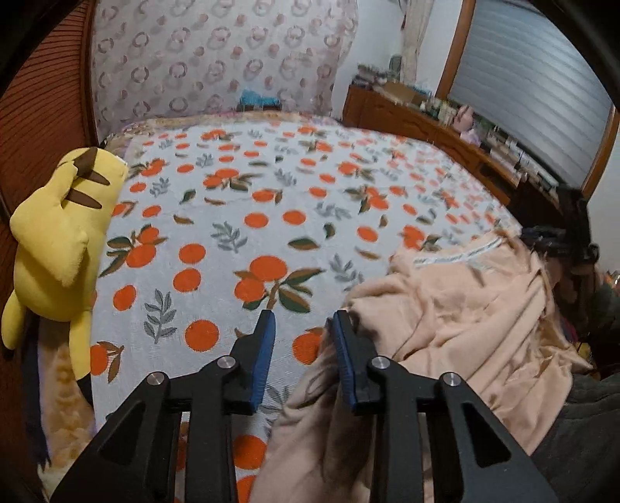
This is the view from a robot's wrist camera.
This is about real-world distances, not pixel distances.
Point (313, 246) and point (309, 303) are 0.051 metres apart.
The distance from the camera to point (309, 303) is 0.158 metres.
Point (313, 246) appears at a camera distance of 0.190 metres.
